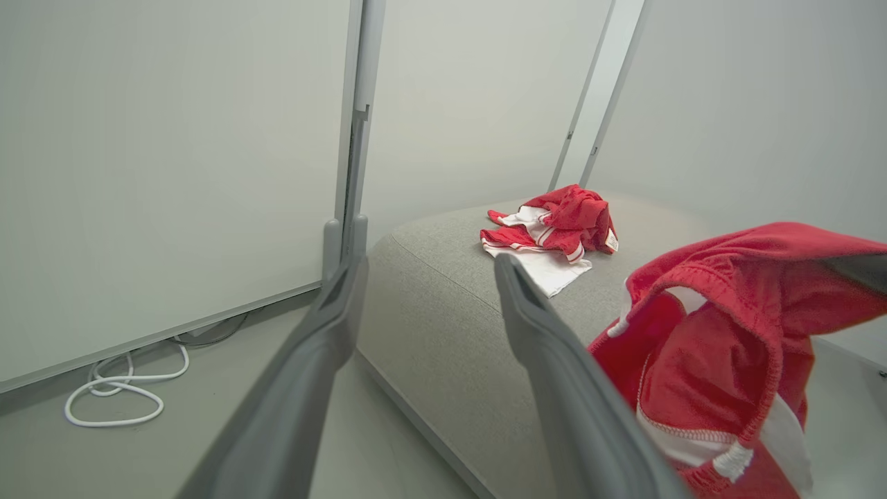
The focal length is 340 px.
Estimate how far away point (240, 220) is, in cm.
62.9
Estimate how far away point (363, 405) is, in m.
0.640
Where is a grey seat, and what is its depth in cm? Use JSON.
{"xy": [432, 344], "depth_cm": 45.9}
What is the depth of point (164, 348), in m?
0.659
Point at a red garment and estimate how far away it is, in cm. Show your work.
Location: (574, 213)
Edges: (484, 242), (609, 215)
Size in the image = √((609 - 484)² + (242 - 215)²) = 128 px
Physical size ≈ 18.5 cm
Depth = focal length × physical size / size in the image = 340 × 18.5 / 128 = 49.1 cm
